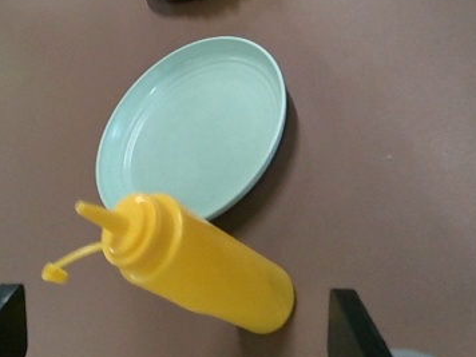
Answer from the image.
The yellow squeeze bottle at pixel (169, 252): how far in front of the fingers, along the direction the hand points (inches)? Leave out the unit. 3.5
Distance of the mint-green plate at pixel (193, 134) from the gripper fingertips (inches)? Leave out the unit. 12.4
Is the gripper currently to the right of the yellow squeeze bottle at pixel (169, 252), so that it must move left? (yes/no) Yes.
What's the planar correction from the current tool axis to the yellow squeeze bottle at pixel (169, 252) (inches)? left 0.4, down 0.8
